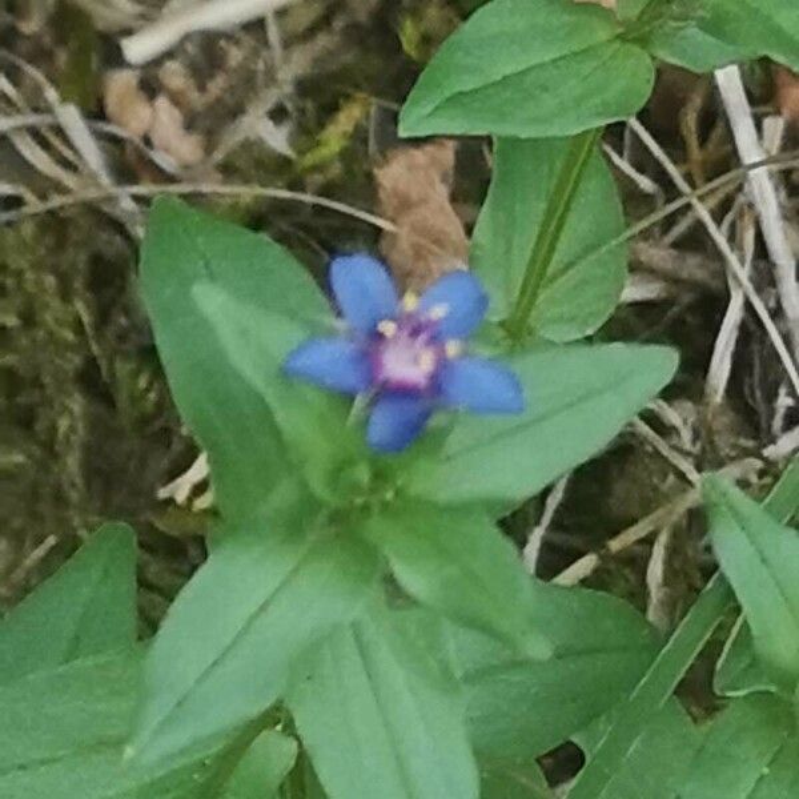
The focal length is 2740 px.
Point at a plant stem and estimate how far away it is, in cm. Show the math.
Pixel: (550, 229)
Edges: (513, 338), (587, 131)
Apparent size = √((587 − 513)² + (338 − 131)²) = 220 px
Real size ≈ 1.2 cm
Distance from the camera = focal length × real size / apparent size = 2740 × 1.2 / 220 = 14.9 cm
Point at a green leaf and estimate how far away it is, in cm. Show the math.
Pixel: (203, 350)
Edges: (197, 212), (251, 513)
Apparent size = √((251 − 197)² + (513 − 212)²) = 306 px
Real size ≈ 1.4 cm
Distance from the camera = focal length × real size / apparent size = 2740 × 1.4 / 306 = 12.5 cm
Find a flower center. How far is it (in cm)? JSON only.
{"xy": [406, 354], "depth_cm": 11.3}
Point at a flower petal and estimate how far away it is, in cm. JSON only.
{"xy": [481, 386], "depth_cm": 11.2}
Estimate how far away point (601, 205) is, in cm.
15.7
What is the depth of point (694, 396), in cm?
16.6
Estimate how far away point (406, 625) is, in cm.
12.4
